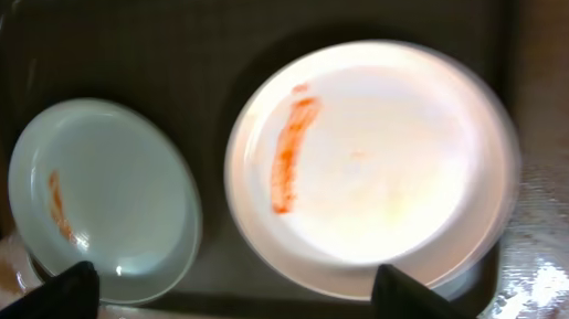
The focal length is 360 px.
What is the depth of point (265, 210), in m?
0.294
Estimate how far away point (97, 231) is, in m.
0.345
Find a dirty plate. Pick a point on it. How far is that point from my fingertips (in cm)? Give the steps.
Where the fingertips would meet: at (232, 281), depth ≈ 9.5 cm
Dirty plate: at (372, 162), depth ≈ 26.7 cm
Ahead = object depth - fingertip depth = 26.7 - 9.5 = 17.2 cm
Right of the fingertips ≈ 10.4 cm
Down from the fingertips ≈ -2.5 cm
Total distance = √(ahead² + right² + down²) = √(17.2² + 10.4² + (-2.5)²) = 20.3 cm
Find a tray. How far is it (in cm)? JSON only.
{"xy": [159, 33], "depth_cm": 28.8}
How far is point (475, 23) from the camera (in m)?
0.233
